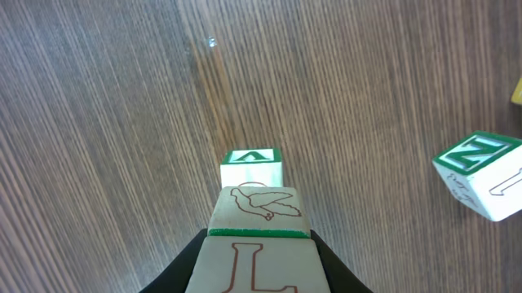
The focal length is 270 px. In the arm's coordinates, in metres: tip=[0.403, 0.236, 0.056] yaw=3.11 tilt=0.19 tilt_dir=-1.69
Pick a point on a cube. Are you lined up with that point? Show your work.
Cube: pixel (479, 165)
Going straight down, the gripper lands at: (257, 178)
Error right in the picture ~ 0.107 m
Error up in the picture ~ 0.018 m
Picture right, in the arm's axes = (cos(yaw), sin(yaw)) = (cos(3.11), sin(3.11)) = (-1.000, 0.032)
Picture up, in the arm's axes = (-sin(yaw), cos(yaw)) = (-0.032, -1.000)
Move = error right * picture right + error up * picture up = 0.107 * (-1.000, 0.032) + 0.018 * (-0.032, -1.000) = (-0.108, -0.015) m
New position = tip + move = (0.403, 0.236) + (-0.108, -0.015) = (0.295, 0.221) m
Distance to move = sqrt((-0.108)**2 + (-0.015)**2) = 0.109 m
Lined up (within 0.02 m)? 0.109 >= 0.02, so no
